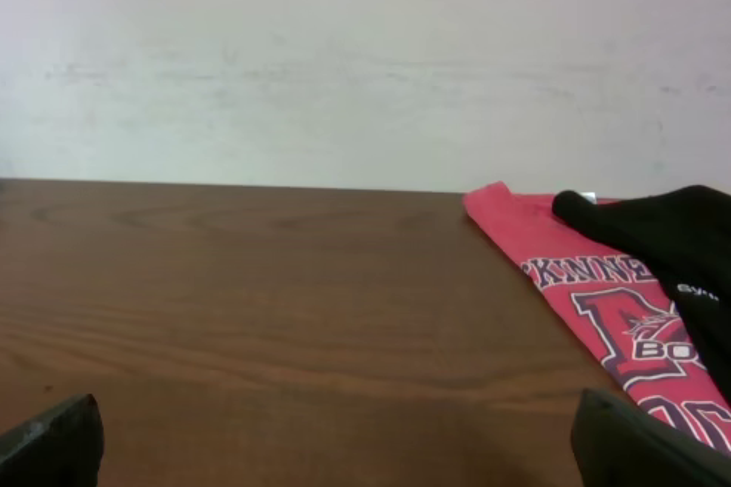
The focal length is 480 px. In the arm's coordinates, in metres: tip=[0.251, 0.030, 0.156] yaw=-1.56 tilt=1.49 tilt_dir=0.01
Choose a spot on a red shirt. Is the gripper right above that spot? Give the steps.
Red shirt: pixel (604, 311)
Going straight down, the gripper lands: below the image
Offset right in the image ≈ 0.210 m
Offset up in the image ≈ 0.248 m
Image right, in the arm's axes = (cos(yaw), sin(yaw)) = (cos(-1.56), sin(-1.56)) = (0.011, -1.000)
Image up, in the arm's axes = (-sin(yaw), cos(yaw)) = (1.000, 0.011)
Move = offset right × image right + offset up × image up = 0.210 × (0.011, -1.000) + 0.248 × (1.000, 0.011) = (0.250, -0.207) m
New position = tip + move = (0.251, 0.030) + (0.250, -0.207) = (0.501, -0.177) m
Length of the move = √(0.250² + (-0.207)²) = 0.325 m
Lined up (within 0.02 m)? 0.325 ≥ 0.02, so no
